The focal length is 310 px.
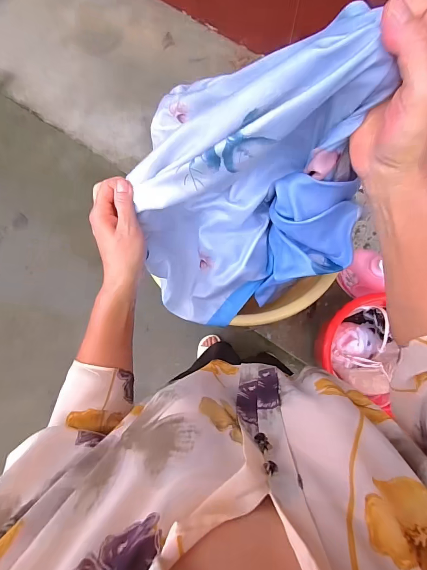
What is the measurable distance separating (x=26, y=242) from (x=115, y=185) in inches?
57.76

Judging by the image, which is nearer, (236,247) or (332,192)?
(332,192)

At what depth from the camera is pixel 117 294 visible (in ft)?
1.257

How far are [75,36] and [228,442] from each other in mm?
2299

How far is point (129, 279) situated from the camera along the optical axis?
389 mm

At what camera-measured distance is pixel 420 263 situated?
0.919 feet

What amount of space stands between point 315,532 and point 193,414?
127mm

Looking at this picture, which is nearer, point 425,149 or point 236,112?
point 425,149

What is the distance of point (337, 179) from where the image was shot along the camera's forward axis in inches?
13.30

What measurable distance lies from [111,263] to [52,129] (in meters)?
1.697

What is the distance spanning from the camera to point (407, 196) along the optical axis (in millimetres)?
254

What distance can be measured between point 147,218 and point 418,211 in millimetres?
306

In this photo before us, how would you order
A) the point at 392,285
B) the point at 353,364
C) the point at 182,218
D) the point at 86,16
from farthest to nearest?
1. the point at 86,16
2. the point at 353,364
3. the point at 182,218
4. the point at 392,285

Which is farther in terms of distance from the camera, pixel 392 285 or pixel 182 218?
pixel 182 218

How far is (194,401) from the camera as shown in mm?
304

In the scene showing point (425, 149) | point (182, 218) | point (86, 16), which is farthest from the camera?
point (86, 16)

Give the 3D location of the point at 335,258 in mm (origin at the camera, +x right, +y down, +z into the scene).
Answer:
(160, -35, 406)

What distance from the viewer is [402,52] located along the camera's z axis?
7.55 inches

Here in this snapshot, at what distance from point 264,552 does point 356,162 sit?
29.6cm

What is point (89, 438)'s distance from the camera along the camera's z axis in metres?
0.330

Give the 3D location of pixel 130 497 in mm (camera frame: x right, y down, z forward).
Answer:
(-56, 144, 217)

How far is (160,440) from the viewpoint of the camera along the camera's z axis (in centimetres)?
26.3

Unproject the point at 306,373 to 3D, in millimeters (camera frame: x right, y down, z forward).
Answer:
(130, 124, 439)
